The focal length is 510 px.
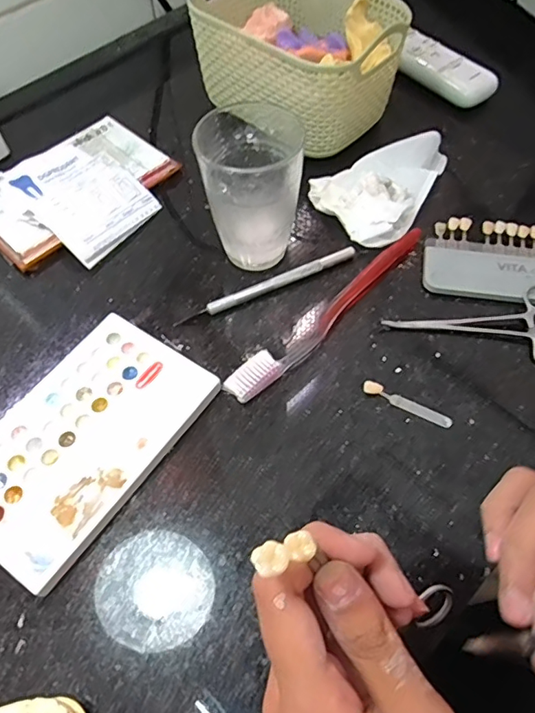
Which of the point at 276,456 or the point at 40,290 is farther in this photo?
the point at 40,290

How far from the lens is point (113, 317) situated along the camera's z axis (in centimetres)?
34.7

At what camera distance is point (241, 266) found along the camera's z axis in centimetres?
38.3

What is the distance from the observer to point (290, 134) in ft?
1.419

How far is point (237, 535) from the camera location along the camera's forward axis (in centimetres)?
27.8

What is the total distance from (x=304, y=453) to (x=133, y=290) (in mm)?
174

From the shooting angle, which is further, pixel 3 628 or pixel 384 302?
pixel 384 302

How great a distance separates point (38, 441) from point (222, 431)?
10.9 cm

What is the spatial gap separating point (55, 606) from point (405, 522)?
0.193 meters

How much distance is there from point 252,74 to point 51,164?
0.174m

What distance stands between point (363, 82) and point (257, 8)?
0.519 ft

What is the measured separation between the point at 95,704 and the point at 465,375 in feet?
0.910

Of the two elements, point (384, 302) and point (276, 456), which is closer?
point (276, 456)

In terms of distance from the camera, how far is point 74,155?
1.406ft

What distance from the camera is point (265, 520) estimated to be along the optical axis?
0.283 m

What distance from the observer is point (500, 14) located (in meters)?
0.583

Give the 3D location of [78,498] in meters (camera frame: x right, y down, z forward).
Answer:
(-0.105, 0.080, 0.281)

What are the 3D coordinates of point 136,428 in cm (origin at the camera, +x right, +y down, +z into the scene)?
(-7.8, 4.3, 30.3)

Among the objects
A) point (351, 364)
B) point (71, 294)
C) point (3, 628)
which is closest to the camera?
point (3, 628)

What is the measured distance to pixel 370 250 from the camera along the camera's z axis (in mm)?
386

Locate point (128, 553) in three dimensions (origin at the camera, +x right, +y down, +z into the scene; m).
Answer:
(-0.076, 0.108, 0.274)

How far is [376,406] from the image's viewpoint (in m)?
0.320

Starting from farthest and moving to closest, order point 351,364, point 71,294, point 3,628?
point 71,294 → point 351,364 → point 3,628
